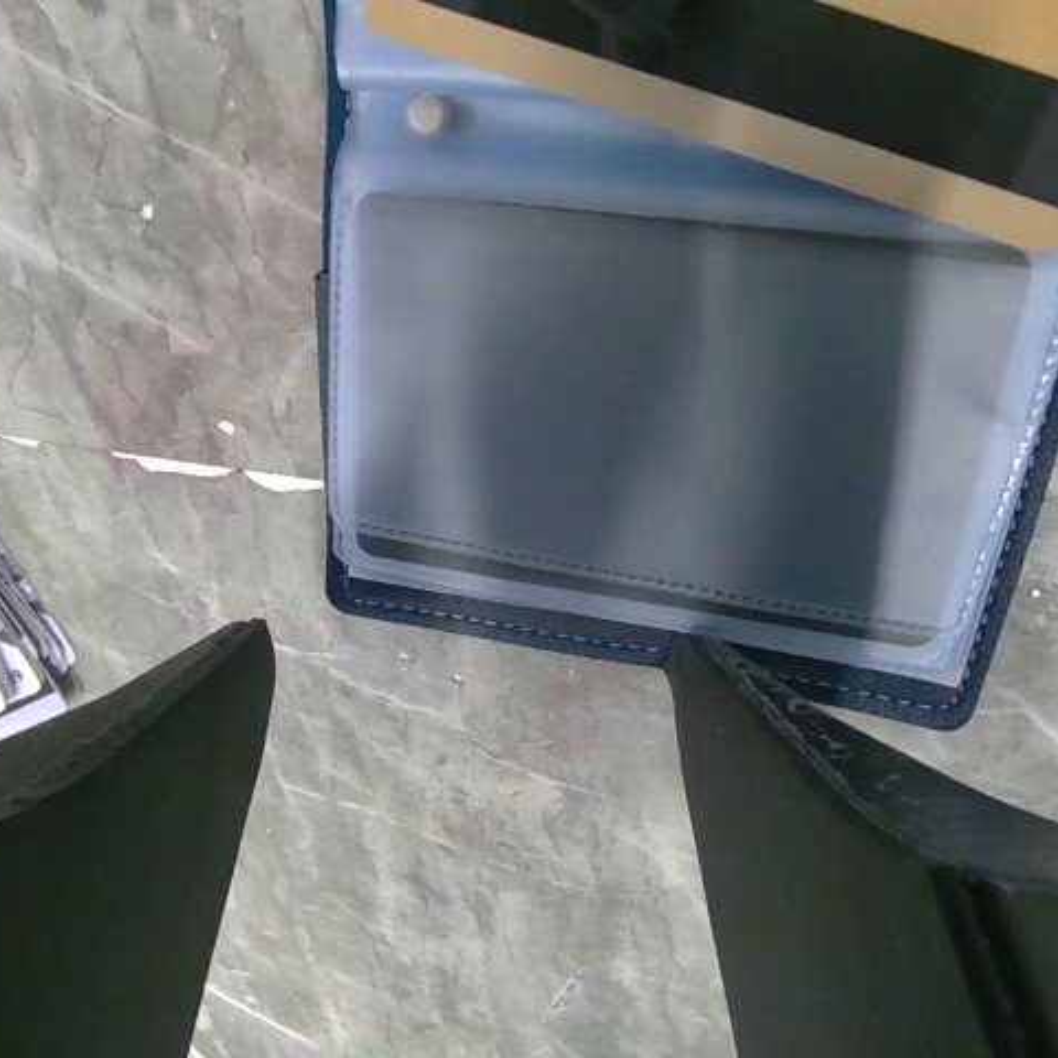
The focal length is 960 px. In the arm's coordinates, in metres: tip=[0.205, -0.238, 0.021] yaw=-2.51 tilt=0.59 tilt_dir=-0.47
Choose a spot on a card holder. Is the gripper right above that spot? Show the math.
Card holder: at (697, 384)
Going straight down, the gripper lands at: (486, 627)
Error right in the image ≈ 0.030 m
Error up in the image ≈ 0.043 m
Image right, in the arm's axes = (cos(yaw), sin(yaw)) = (cos(-2.51), sin(-2.51)) = (-0.807, -0.590)
Image up, in the arm's axes = (-sin(yaw), cos(yaw)) = (0.590, -0.807)
Move = error right * image right + error up * image up = 0.030 * (-0.807, -0.590) + 0.043 * (0.590, -0.807) = (0.001, -0.052) m
Target = tip + move = (0.205, -0.238) + (0.001, -0.052) = (0.206, -0.290) m
Distance to move = sqrt(0.001^2 + (-0.052)^2) = 0.052 m
Lined up (within 0.02 m)? 0.052 >= 0.02, so no
